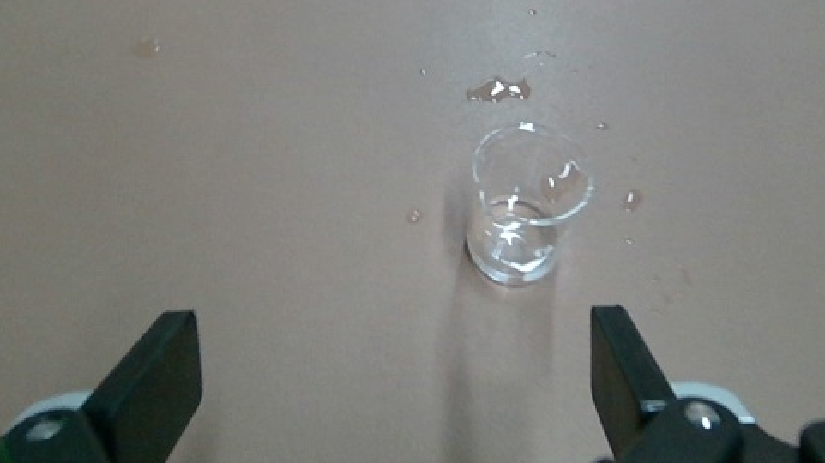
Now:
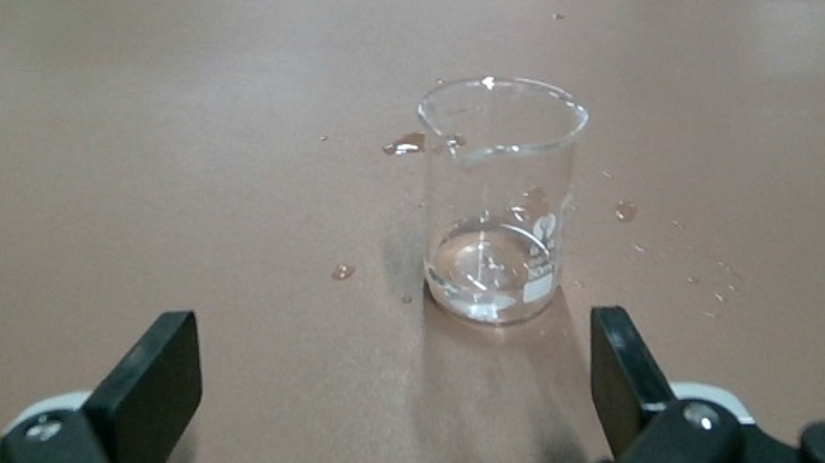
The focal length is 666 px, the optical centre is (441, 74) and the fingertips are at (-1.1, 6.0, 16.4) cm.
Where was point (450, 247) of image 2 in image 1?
[486, 220]
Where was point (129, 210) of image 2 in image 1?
[275, 126]
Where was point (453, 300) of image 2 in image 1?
[481, 264]
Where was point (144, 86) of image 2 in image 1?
out of view
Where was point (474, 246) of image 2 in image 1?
[501, 226]
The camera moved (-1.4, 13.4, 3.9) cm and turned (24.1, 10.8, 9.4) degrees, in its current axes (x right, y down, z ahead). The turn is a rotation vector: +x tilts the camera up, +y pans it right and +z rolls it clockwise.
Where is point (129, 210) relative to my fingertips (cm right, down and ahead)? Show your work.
Same point in image 1: (275, 126)
Lens distortion: small
With the camera's turn undone = (275, 126) rotated by (-24.1, -10.8, -9.4) degrees = (135, 500)
Disparity in y = 500 - 210 = 290 px
Pixels from centre = 500 - 74 = 426 px
Depth = (focal length * move down - pixels from centre * move ahead) / disparity = (666 * 13.4 - 426 * 3.9) / 290 = (8924.4 - 1661.4) / 290 = 7263 / 290 = 25.0 cm
Right of the camera = (x - centre x) * depth / focal length = (129 - 441) * 25.0 / 666 = -11.7 cm
Down from the camera = (y - centre y) * depth / focal length = (210 - 74) * 25.0 / 666 = 5.1 cm
From the fingertips = (right, down, depth) - fingertips = (-11.7, 5.1, 25.0) - (-1.1, 6.0, 16.4) = (-10.6, -0.9, 8.6) cm
Between the fingers? no
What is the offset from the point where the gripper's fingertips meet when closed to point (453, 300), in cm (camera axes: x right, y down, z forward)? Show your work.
Same point in image 1: (481, 264)
Lens distortion: small
With the camera's turn undone = (481, 264) rotated by (-24.1, -10.8, -9.4) degrees = (413, 632)
Disparity in y = 632 - 300 = 332 px
Pixels from centre = 632 - 74 = 558 px
Depth = (focal length * move down - pixels from centre * move ahead) / disparity = (666 * 13.4 - 558 * 3.9) / 332 = (8924.4 - 2176.2) / 332 = 6748.2 / 332 = 20.3 cm
Right of the camera = (x - centre x) * depth / focal length = (453 - 441) * 20.3 / 666 = 0.4 cm
Down from the camera = (y - centre y) * depth / focal length = (300 - 74) * 20.3 / 666 = 6.9 cm
From the fingertips = (right, down, depth) - fingertips = (0.4, 6.9, 20.3) - (-1.1, 6.0, 16.4) = (1.5, 0.9, 3.9) cm
Between the fingers? no
